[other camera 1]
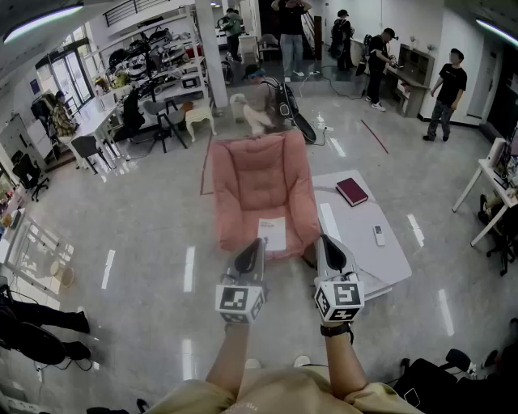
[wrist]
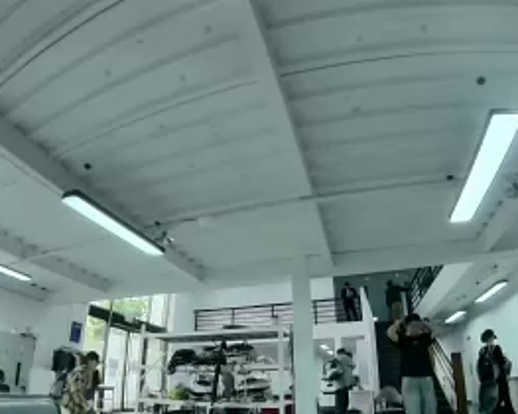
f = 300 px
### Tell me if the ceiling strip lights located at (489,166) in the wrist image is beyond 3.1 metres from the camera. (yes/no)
No

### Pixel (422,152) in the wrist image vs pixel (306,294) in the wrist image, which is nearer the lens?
pixel (422,152) in the wrist image

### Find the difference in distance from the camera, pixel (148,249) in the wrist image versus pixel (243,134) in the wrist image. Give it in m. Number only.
0.74

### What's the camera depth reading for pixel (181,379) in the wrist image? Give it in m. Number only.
3.08

